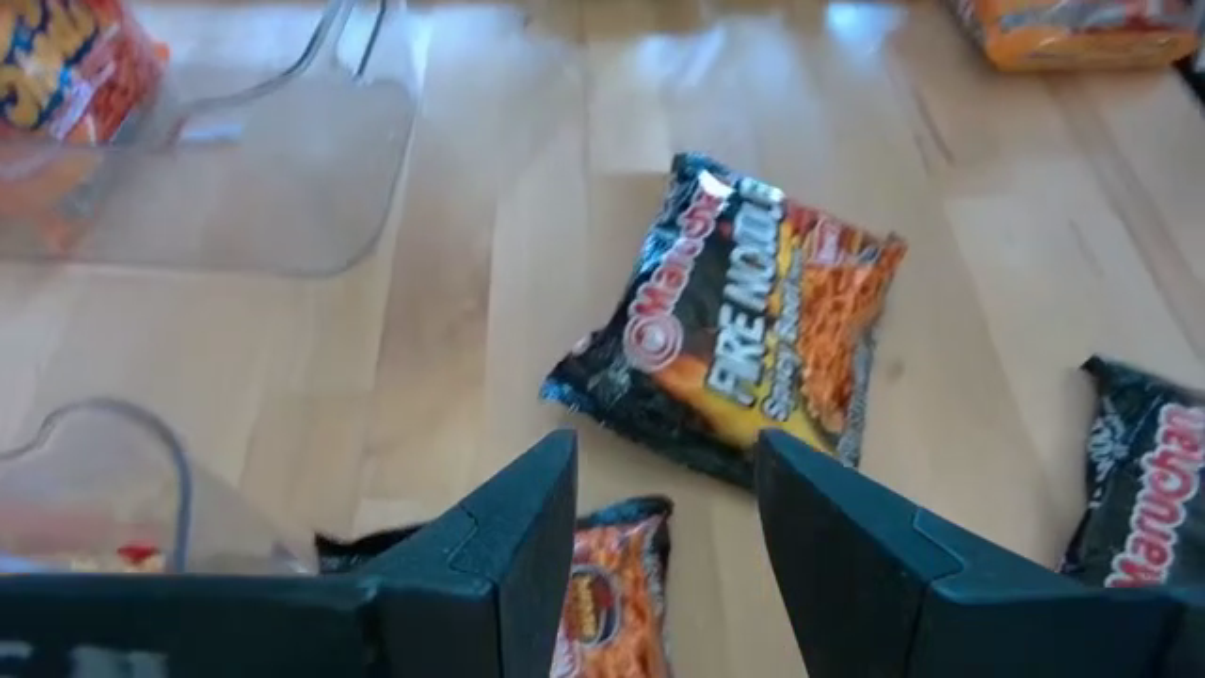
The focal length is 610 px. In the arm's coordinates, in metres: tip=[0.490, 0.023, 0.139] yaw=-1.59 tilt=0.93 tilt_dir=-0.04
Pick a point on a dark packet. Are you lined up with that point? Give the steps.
Dark packet: pixel (612, 584)
Where the gripper would land if lowered vertically: (631, 582)
Offset right in the picture ~ -0.006 m
Offset up in the picture ~ -0.001 m
Picture right, in the arm's axes = (cos(yaw), sin(yaw)) = (cos(-1.59), sin(-1.59)) = (-0.019, -1.000)
Picture up, in the arm's axes = (-sin(yaw), cos(yaw)) = (1.000, -0.019)
Move = offset right * picture right + offset up * picture up = -0.006 * (-0.019, -1.000) + (-0.001) * (1.000, -0.019) = (-0.001, 0.006) m
New position = tip + move = (0.490, 0.023) + (-0.001, 0.006) = (0.489, 0.029) m
Distance to move = sqrt((-0.001)**2 + 0.006**2) = 0.006 m
Lined up (within 0.02 m)? 0.006 < 0.02, so yes
